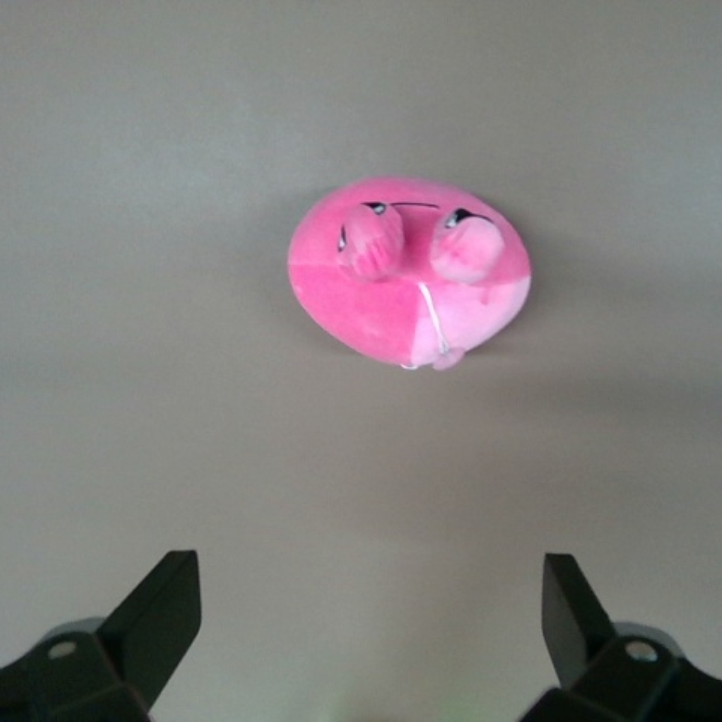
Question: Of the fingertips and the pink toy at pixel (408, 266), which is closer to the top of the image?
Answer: the pink toy at pixel (408, 266)

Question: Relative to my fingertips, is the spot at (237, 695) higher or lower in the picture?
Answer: lower

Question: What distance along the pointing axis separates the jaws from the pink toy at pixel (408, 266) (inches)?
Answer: 9 inches

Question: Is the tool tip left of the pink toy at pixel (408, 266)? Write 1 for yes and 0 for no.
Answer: 1

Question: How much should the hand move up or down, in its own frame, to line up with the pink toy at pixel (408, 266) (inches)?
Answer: 4 inches up

